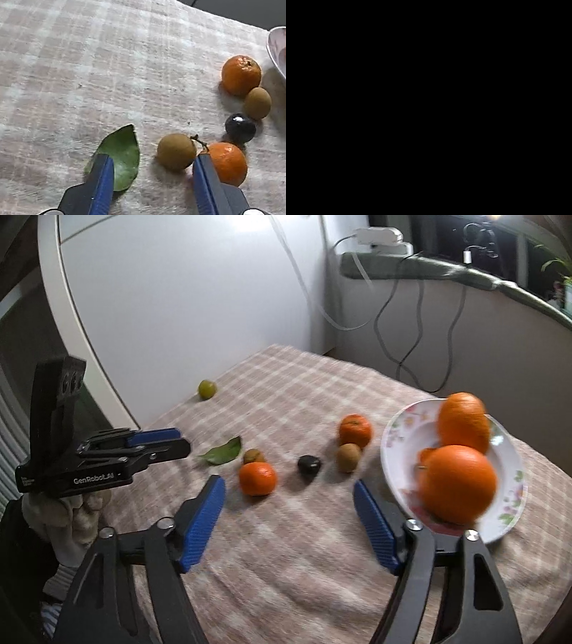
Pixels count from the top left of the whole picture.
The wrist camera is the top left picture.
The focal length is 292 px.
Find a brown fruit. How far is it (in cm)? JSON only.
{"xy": [256, 102], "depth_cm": 24.9}
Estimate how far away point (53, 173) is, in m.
0.167
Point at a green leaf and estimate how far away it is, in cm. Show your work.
Location: (120, 157)
Edges: (110, 132), (134, 180)
Apparent span = √((134 - 110)² + (180 - 132)²) = 54 px
Physical span ≈ 3.6 cm
Depth = focal length × physical span / apparent span = 292 × 3.6 / 54 = 19.5 cm
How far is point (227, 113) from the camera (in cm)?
25.6
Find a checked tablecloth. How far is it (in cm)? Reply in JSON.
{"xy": [46, 66], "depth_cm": 23.2}
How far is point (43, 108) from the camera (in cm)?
20.1
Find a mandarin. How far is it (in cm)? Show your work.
Location: (241, 75)
Edges: (226, 61), (251, 90)
Apparent span = √((251 - 226)² + (90 - 61)²) = 38 px
Physical span ≈ 3.7 cm
Depth = focal length × physical span / apparent span = 292 × 3.7 / 38 = 28.4 cm
